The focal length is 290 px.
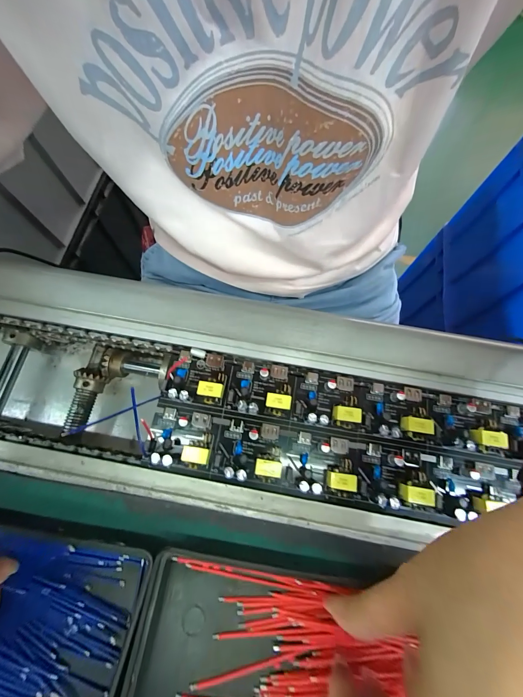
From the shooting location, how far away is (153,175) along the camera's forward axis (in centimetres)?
23.6

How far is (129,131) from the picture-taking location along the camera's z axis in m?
0.21

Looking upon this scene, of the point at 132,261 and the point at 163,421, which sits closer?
the point at 163,421

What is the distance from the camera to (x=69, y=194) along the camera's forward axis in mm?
669

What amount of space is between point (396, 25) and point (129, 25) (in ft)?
0.47

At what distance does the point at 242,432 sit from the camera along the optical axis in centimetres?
21.7

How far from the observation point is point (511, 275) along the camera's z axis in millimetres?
556

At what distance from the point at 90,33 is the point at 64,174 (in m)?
0.63

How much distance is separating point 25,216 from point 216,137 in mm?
576

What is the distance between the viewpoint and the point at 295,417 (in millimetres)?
220

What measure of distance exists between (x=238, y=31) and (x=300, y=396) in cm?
23.7

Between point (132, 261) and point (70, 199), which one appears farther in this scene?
point (132, 261)

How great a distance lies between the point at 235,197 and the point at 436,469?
0.27 m

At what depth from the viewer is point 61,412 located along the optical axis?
317 millimetres

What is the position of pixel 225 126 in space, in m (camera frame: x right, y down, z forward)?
(-0.026, -0.161, 0.207)

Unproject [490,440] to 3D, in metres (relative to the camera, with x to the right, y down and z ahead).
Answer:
(0.163, 0.065, 0.203)

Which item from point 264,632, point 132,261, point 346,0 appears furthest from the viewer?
point 132,261

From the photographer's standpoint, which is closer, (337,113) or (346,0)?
(346,0)

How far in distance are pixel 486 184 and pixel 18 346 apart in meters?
0.95

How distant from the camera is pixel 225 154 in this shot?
8.64 inches

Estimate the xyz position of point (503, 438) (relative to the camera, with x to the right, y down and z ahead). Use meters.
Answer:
(0.174, 0.065, 0.205)

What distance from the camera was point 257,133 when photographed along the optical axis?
210 millimetres

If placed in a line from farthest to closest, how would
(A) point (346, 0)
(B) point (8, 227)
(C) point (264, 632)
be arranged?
(B) point (8, 227), (C) point (264, 632), (A) point (346, 0)
